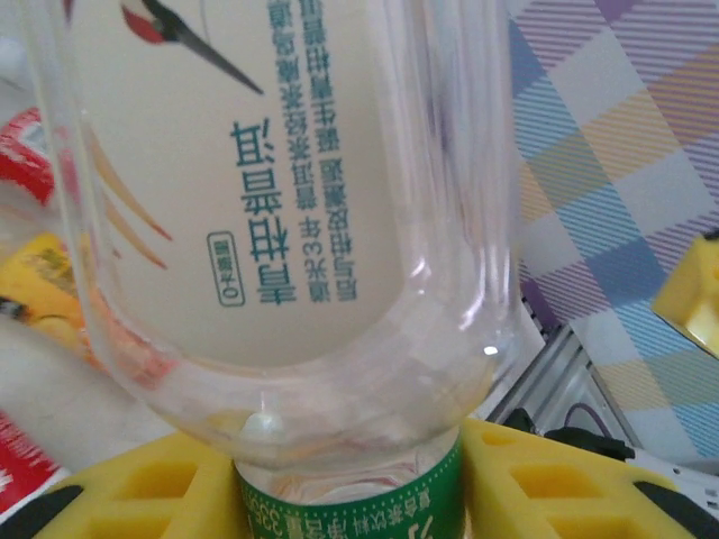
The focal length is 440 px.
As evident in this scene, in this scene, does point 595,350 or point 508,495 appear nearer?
point 508,495

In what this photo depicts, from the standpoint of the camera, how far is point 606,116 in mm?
579

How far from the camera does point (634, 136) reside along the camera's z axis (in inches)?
22.28

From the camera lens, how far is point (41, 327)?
287mm

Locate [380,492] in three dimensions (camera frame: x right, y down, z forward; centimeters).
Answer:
(0.4, 3.2, 6.3)

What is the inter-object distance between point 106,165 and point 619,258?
2.333 ft

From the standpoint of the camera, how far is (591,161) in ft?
2.002

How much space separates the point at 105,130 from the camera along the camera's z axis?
6.0 cm

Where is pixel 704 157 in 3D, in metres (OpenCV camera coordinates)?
(0.425, -0.137, 0.528)

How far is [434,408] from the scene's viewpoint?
6.5 cm

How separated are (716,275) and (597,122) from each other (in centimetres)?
52.6

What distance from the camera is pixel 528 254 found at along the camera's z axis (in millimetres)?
724

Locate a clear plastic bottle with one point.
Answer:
(281, 225)

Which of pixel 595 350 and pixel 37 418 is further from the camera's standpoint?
pixel 595 350

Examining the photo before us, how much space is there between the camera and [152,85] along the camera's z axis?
0.056m

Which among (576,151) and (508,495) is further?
(576,151)

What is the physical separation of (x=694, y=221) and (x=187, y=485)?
0.681 meters
